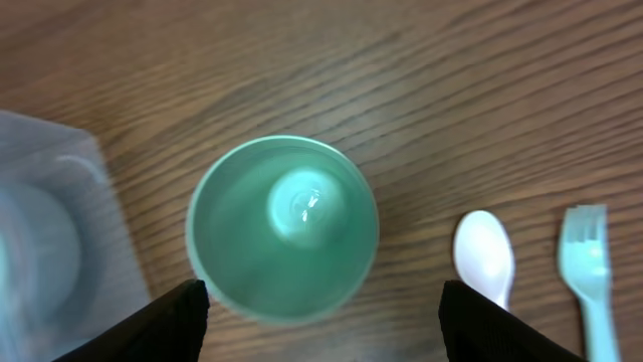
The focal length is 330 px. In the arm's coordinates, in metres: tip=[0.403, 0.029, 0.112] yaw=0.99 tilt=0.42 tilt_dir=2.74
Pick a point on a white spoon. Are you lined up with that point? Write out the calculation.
White spoon: at (483, 254)
Where the gripper would land: (332, 235)
Error right in the image: about 0.090 m
Error up in the image: about -0.011 m
Image right, in the arm's axes = (cos(yaw), sin(yaw)) = (cos(0.99), sin(0.99)) = (0.549, 0.836)
Image up, in the arm's axes = (-sin(yaw), cos(yaw)) = (-0.836, 0.549)
Move = error right * image right + error up * image up = 0.090 * (0.549, 0.836) + (-0.011) * (-0.836, 0.549) = (0.059, 0.069) m
New position = tip + move = (0.403, 0.029) + (0.059, 0.069) = (0.462, 0.098) m
Length of the move = sqrt(0.059^2 + 0.069^2) = 0.091 m
Lined up (within 0.02 m)? 0.091 >= 0.02, so no
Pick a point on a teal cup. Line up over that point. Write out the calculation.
Teal cup: at (282, 227)
Where the gripper would land: (332, 235)
Error right in the image: about -0.032 m
Error up in the image: about 0.004 m
Image right, in the arm's axes = (cos(yaw), sin(yaw)) = (cos(0.99), sin(0.99)) = (0.549, 0.836)
Image up, in the arm's axes = (-sin(yaw), cos(yaw)) = (-0.836, 0.549)
Move = error right * image right + error up * image up = -0.032 * (0.549, 0.836) + 0.004 * (-0.836, 0.549) = (-0.021, -0.025) m
New position = tip + move = (0.403, 0.029) + (-0.021, -0.025) = (0.382, 0.004) m
Length of the move = sqrt((-0.021)^2 + (-0.025)^2) = 0.033 m
Already lined up (within 0.02 m)? 0.033 >= 0.02, so no
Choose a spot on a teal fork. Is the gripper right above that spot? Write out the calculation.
Teal fork: at (584, 249)
Where the gripper would land: (332, 235)
Error right in the image: about 0.148 m
Error up in the image: about -0.007 m
Image right, in the arm's axes = (cos(yaw), sin(yaw)) = (cos(0.99), sin(0.99)) = (0.549, 0.836)
Image up, in the arm's axes = (-sin(yaw), cos(yaw)) = (-0.836, 0.549)
Move = error right * image right + error up * image up = 0.148 * (0.549, 0.836) + (-0.007) * (-0.836, 0.549) = (0.087, 0.120) m
New position = tip + move = (0.403, 0.029) + (0.087, 0.120) = (0.490, 0.149) m
Length of the move = sqrt(0.087^2 + 0.120^2) = 0.148 m
Lined up (within 0.02 m)? 0.148 >= 0.02, so no
